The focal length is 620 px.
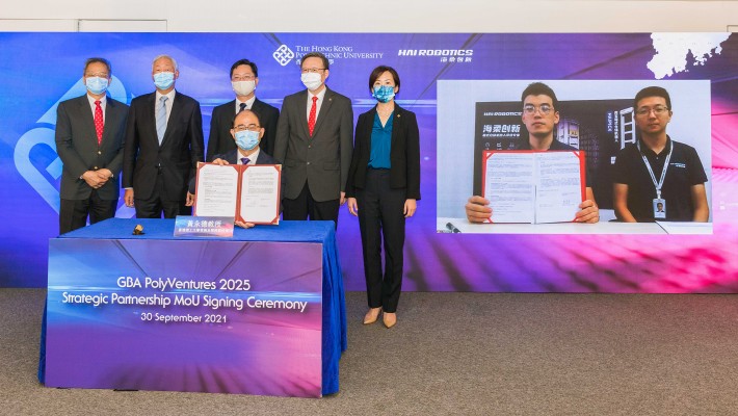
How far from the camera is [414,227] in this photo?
15.8 ft

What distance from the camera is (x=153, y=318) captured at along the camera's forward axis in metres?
2.73

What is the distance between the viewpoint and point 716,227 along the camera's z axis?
477 cm

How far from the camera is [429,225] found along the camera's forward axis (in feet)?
15.8

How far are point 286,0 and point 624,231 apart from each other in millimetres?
3239

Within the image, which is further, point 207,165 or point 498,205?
point 498,205

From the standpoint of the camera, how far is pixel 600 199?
4754mm

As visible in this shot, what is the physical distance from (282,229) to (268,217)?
0.08 m

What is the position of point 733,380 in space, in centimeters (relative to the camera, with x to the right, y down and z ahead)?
(175, 83, 300)

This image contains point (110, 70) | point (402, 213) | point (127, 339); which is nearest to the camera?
point (127, 339)

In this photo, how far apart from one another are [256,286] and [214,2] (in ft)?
10.7

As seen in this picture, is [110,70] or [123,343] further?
[110,70]

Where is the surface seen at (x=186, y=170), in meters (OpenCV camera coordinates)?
(-1.18, -0.25, 4.03)

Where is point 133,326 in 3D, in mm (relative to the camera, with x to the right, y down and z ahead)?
(-1034, 518, 2734)

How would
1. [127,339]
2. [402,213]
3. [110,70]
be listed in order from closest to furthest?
1. [127,339]
2. [402,213]
3. [110,70]

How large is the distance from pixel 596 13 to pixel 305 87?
2.47 meters

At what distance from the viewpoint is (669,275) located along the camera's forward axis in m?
4.81

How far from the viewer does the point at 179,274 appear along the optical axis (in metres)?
2.71

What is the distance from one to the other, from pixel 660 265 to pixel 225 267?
11.7 ft

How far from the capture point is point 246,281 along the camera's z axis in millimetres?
2697

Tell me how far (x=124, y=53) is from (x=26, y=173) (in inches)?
46.6

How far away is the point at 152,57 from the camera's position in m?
4.78

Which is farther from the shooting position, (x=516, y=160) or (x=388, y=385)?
(x=516, y=160)
